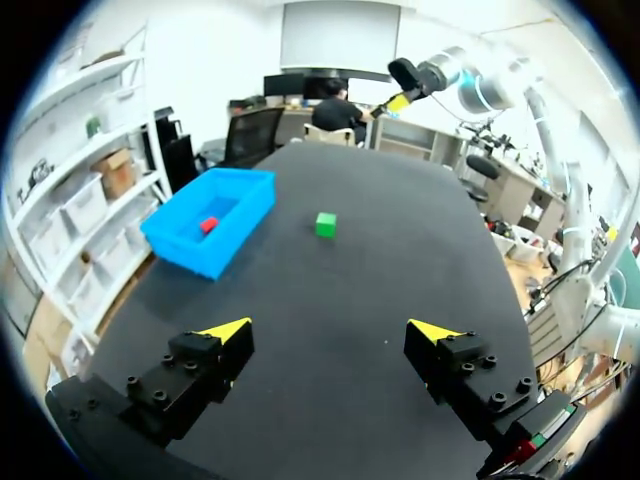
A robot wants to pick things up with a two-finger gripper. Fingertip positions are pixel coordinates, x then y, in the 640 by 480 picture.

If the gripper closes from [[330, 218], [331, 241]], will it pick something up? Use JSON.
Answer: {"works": true}

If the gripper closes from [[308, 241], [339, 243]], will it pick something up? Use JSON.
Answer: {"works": false, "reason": "misses"}

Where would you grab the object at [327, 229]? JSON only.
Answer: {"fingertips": [[311, 227], [340, 230]]}

